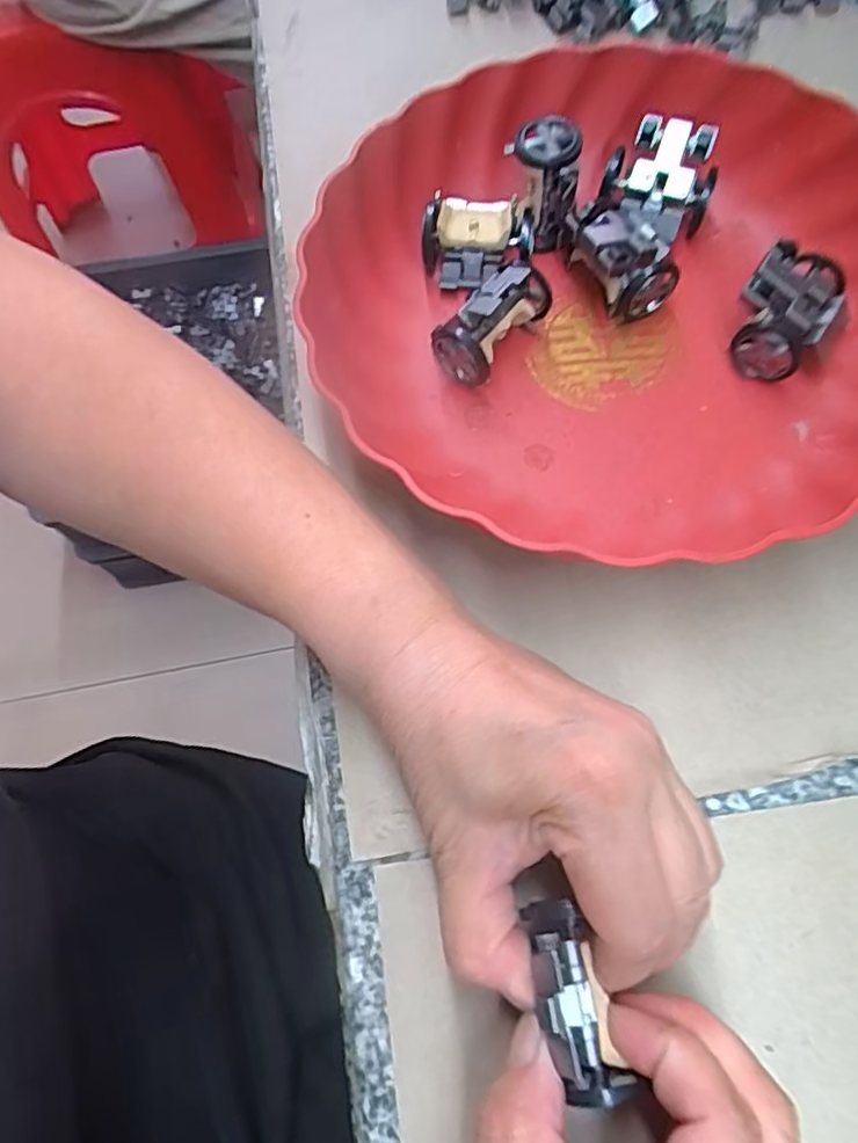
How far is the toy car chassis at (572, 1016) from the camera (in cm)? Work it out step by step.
Edge pixels: (537, 901), (609, 1109)
Physical span ≈ 5.8 cm
Span in pixels = √((609 - 537)² + (1109 - 901)²) = 220 px
Focal length ≈ 720 px
Depth = focal length · physical span / span in pixels = 720 · 5.8 / 220 = 19.0 cm
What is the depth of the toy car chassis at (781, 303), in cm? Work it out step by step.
Edge pixels: (779, 240), (778, 382)
Physical span ≈ 5.8 cm
Span in pixels = √((779 - 778)² + (382 - 240)²) = 142 px
Depth = focal length · physical span / span in pixels = 720 · 5.8 / 142 = 29.4 cm
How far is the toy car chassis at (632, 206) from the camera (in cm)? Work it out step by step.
Edge pixels: (690, 120), (611, 317)
Physical span ≈ 9.4 cm
Span in pixels = √((690 - 611)² + (317 - 120)²) = 212 px
Depth = focal length · physical span / span in pixels = 720 · 9.4 / 212 = 31.9 cm
